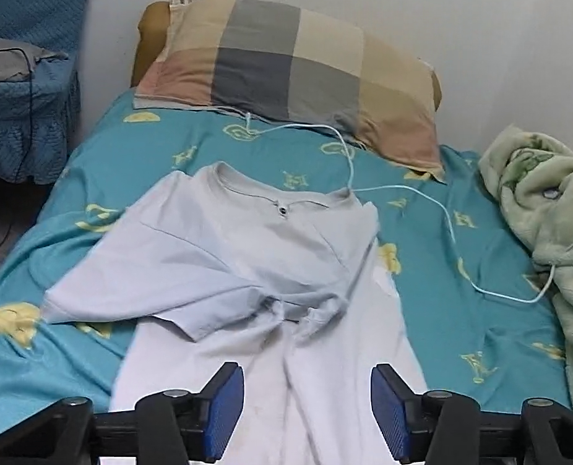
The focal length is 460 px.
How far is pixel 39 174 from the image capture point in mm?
931

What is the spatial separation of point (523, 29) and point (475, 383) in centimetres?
133.0

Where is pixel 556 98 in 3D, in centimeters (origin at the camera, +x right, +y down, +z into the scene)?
(78.0, -40.8, 114.5)

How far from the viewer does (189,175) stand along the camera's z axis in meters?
0.670

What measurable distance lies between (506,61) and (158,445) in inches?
63.32

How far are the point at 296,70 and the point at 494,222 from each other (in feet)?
1.817

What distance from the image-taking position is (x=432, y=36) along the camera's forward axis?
1.283m

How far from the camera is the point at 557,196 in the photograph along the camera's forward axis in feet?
2.606

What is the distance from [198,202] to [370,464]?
381mm

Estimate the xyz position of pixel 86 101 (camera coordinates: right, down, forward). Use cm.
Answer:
(-60.7, -40.2, 127.1)

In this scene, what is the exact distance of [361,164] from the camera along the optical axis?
2.974 ft

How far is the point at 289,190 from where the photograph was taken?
0.715m

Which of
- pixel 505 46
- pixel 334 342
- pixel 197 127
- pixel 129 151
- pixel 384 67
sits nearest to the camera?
pixel 334 342

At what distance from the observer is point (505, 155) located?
959 millimetres

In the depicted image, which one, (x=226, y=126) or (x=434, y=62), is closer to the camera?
(x=226, y=126)

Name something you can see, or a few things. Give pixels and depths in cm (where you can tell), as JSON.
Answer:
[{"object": "pale blue T-shirt", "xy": [255, 266], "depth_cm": 48.8}, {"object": "teal bedsheet", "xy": [465, 327], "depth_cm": 54.6}, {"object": "checked pillow", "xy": [292, 73], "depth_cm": 102.0}, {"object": "white cable", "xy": [506, 297]}, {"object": "blue chair", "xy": [13, 17], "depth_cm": 100.9}]

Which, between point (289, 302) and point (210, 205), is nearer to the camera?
point (289, 302)

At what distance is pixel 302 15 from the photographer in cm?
107.6
